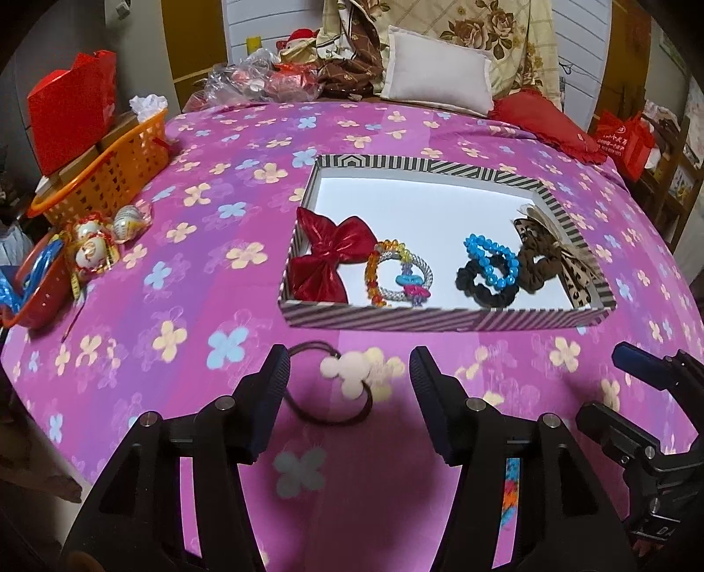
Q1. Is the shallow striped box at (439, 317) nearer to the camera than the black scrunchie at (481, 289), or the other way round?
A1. shallow striped box

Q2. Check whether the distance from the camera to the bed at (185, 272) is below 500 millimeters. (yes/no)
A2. Yes.

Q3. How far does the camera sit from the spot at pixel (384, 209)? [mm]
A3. 299

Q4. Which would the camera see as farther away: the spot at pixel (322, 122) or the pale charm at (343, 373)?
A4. spot at pixel (322, 122)

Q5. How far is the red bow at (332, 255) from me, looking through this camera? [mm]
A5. 229

